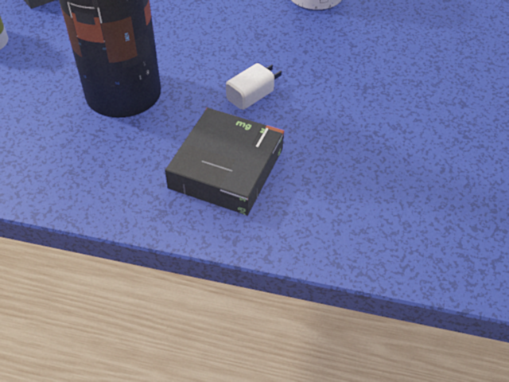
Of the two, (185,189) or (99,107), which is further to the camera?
(99,107)

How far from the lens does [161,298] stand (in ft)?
4.292

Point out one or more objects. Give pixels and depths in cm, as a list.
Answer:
- charger (250, 85): 57.9 cm

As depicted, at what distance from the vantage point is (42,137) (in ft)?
1.852

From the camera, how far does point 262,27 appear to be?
0.679 metres

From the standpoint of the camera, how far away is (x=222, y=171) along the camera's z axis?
1.663ft

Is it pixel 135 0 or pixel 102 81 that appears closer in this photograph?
pixel 135 0

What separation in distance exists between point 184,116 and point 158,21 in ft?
0.524

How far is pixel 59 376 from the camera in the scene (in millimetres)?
1195

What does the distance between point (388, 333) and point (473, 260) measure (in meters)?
0.824

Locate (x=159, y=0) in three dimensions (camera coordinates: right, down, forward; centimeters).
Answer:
(-11.2, -22.4, 70.8)

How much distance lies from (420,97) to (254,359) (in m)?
0.773

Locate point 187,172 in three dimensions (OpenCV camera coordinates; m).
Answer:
(-0.056, -0.016, 0.506)

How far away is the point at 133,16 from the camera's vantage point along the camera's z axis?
1.666 feet

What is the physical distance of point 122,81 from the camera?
0.549m

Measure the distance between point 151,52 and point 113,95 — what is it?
0.175ft

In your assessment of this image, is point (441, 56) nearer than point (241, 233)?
No

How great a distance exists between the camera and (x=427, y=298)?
0.464 meters
